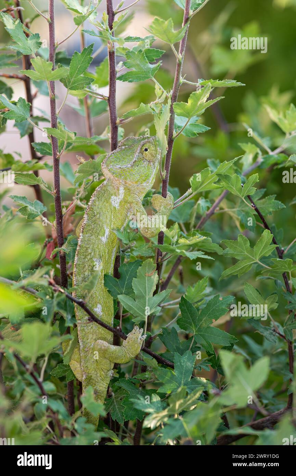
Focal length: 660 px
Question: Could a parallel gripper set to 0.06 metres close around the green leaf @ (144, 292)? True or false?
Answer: true

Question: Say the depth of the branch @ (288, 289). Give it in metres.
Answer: 0.371 metres from the camera.

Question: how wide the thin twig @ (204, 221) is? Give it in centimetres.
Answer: It's about 0.3 centimetres across.

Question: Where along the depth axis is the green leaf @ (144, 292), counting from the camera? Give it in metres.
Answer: 0.327 metres or so.

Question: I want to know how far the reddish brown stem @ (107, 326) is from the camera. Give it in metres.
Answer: About 0.333 metres from the camera.

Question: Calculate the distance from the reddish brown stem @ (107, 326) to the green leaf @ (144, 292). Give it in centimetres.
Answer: About 2.6 centimetres.

